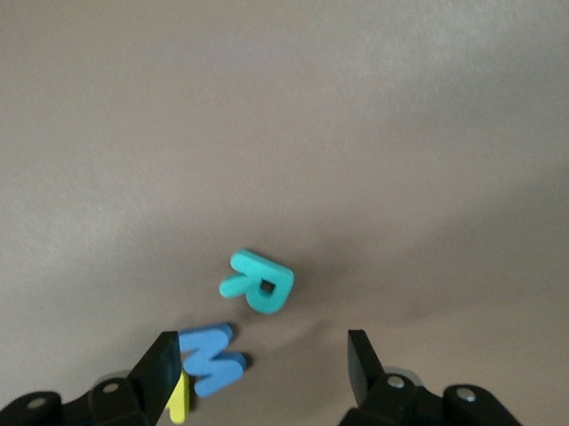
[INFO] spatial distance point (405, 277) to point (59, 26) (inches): 8.7
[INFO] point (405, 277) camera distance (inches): 7.1
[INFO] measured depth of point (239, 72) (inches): 6.7
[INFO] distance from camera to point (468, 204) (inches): 6.7
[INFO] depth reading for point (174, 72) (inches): 6.8
